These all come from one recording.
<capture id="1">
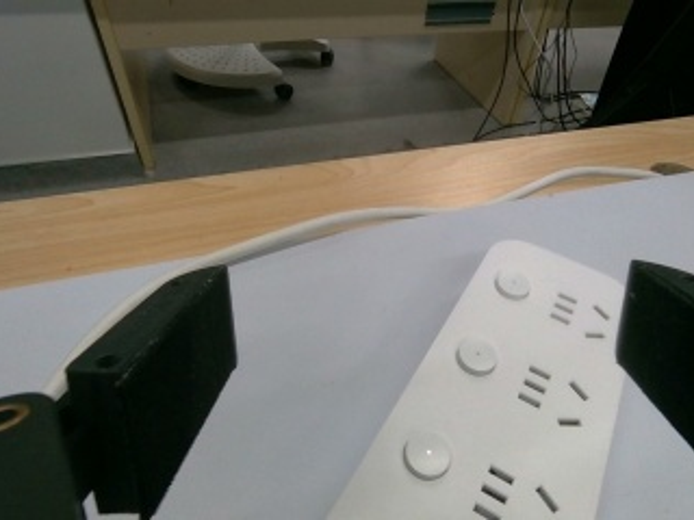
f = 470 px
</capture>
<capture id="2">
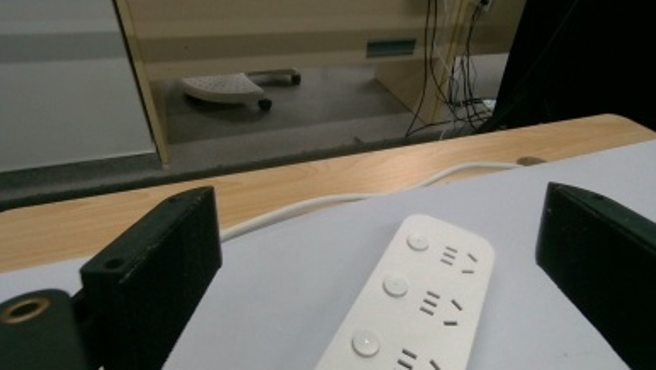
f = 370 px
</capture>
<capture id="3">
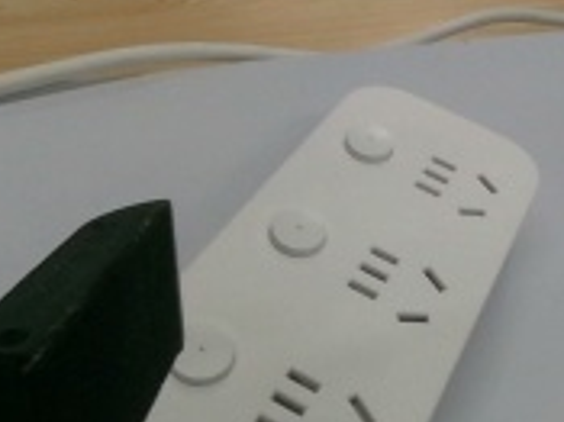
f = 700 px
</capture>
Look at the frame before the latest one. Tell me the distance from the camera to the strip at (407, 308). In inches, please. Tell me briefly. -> 8.4 in, roughly.
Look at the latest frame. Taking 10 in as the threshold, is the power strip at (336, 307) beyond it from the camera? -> No
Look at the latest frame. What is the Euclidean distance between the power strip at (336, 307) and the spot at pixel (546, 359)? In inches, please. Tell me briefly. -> About 3.0 in, straight-line.
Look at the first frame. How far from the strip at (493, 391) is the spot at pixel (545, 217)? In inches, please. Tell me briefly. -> Straight line: 6.1 in.
